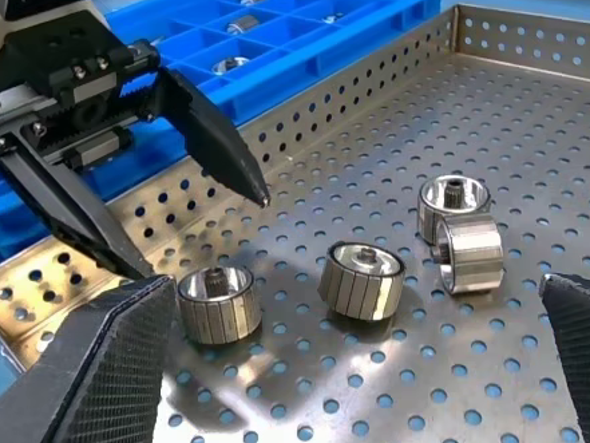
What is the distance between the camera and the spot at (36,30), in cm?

about 19.9 cm

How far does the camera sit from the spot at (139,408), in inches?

about 3.1 in

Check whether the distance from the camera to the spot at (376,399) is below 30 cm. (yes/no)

yes

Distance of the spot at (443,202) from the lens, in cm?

about 26.3 cm

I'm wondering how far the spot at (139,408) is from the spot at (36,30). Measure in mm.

about 174 mm

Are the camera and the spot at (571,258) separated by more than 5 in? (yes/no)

yes

